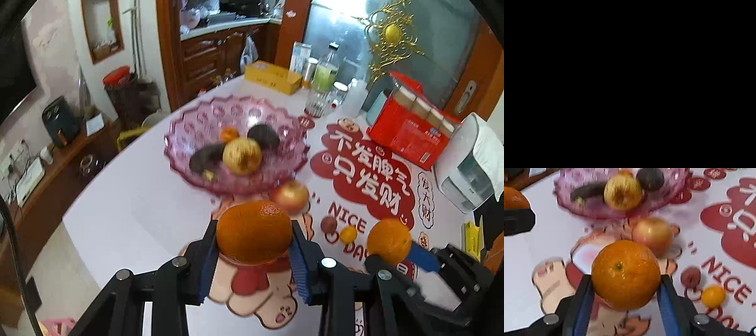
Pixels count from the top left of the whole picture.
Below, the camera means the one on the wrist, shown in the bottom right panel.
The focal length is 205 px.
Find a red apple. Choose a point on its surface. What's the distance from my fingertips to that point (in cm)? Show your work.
Where the fingertips would meet: at (627, 283), depth: about 12.9 cm
Red apple: at (652, 235), depth: about 29.5 cm
Forward = object depth - fingertip depth = 29.5 - 12.9 = 16.6 cm
Right of the fingertips: about 3.8 cm
Down from the fingertips: about -2.3 cm
Distance = sqrt(forward^2 + right^2 + down^2) = sqrt(16.6^2 + 3.8^2 + (-2.3)^2) = 17.2 cm
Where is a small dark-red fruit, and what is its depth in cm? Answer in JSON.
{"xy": [691, 276], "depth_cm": 27.1}
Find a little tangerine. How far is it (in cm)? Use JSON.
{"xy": [712, 296], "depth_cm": 24.7}
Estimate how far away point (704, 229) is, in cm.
35.4
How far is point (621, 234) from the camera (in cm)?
37.2
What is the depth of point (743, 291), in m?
0.264
